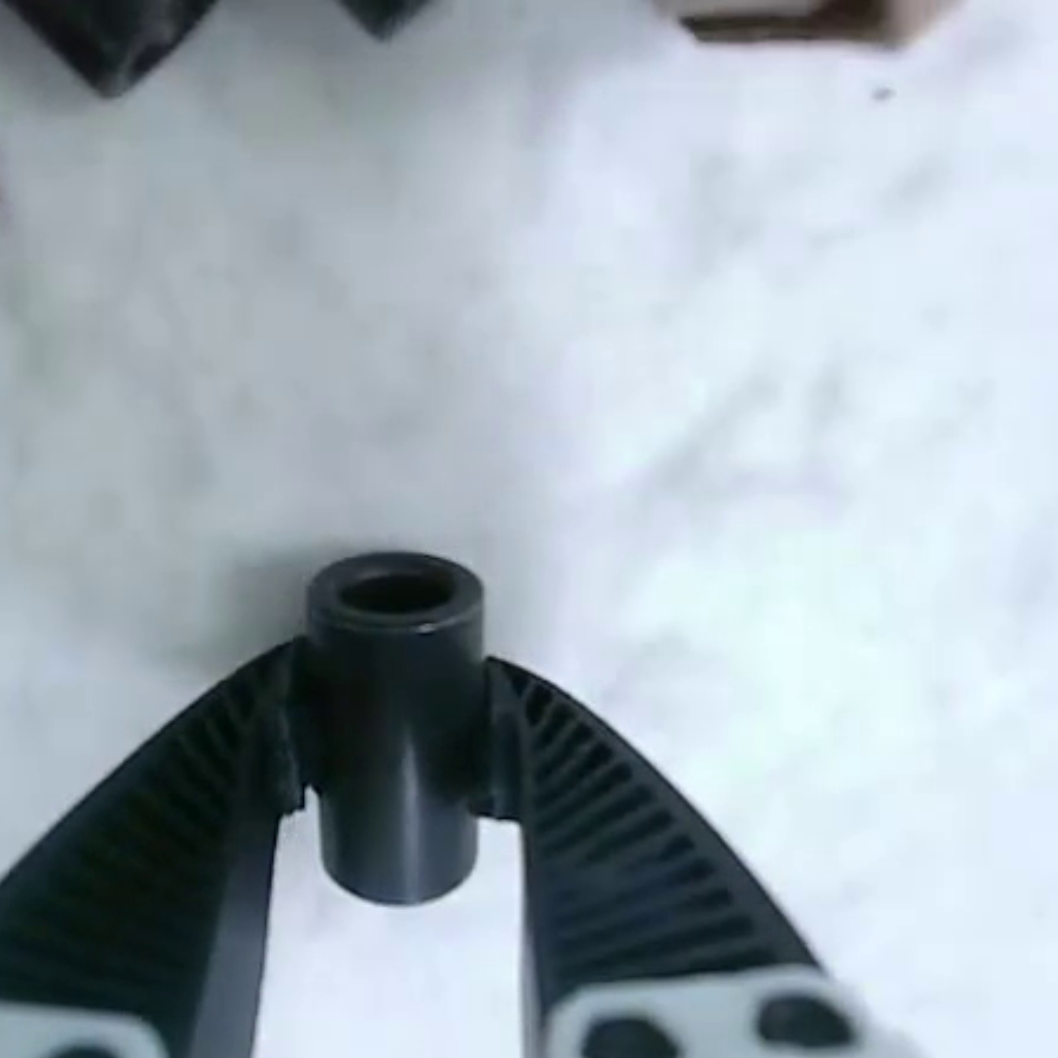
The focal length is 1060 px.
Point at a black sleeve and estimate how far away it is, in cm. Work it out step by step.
Location: (395, 766)
Edge pixels: (383, 903), (394, 553)
Span in the image = sqrt((394 - 383)^2 + (903 - 553)^2) = 350 px
True span: about 4.3 cm
Distance from the camera = focal length * true span / span in the image = 1060 * 4.3 / 350 = 13.0 cm
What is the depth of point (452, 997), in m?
0.17
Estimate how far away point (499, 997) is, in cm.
17.0
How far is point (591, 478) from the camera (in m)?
0.13
